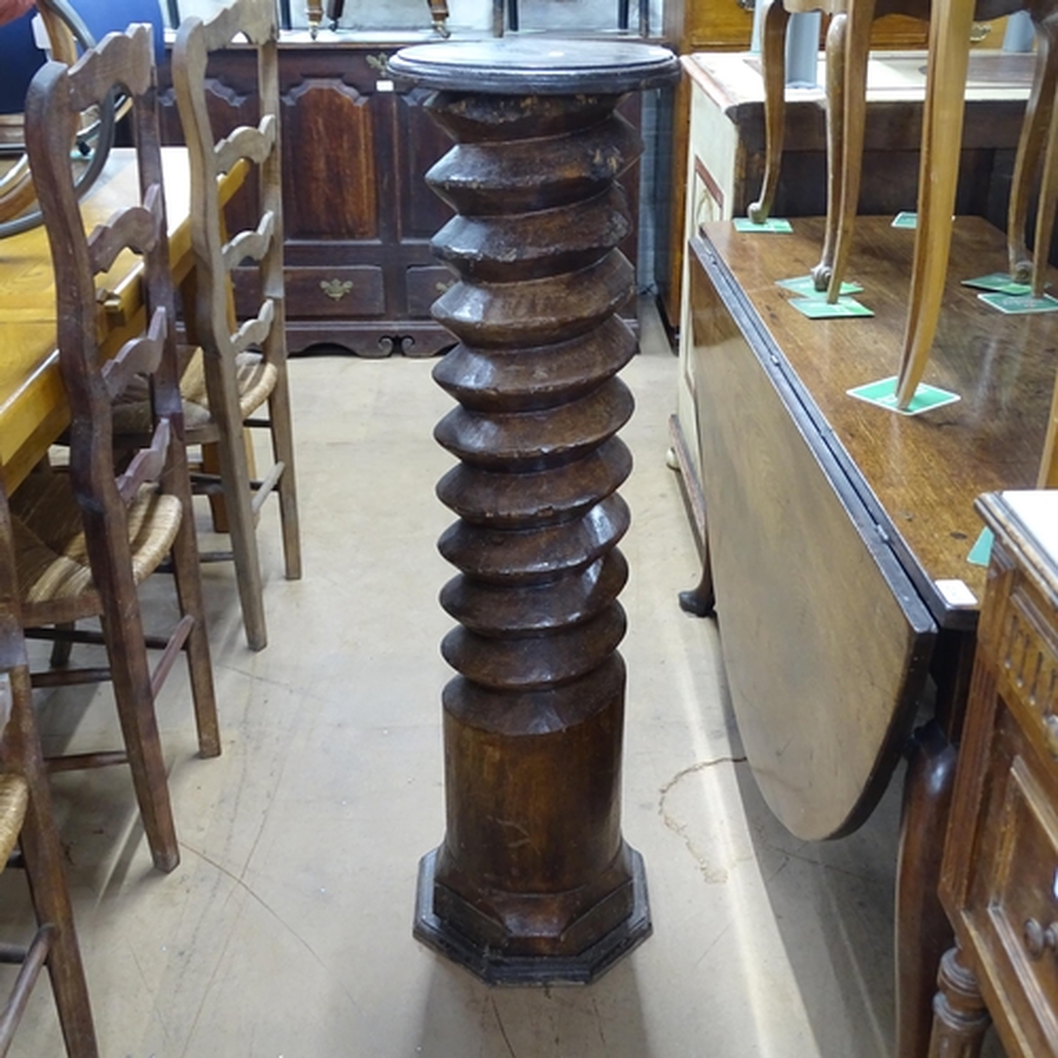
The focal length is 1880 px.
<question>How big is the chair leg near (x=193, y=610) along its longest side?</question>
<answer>0.4m.</answer>
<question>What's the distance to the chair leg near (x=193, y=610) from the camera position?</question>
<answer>2.5m.</answer>
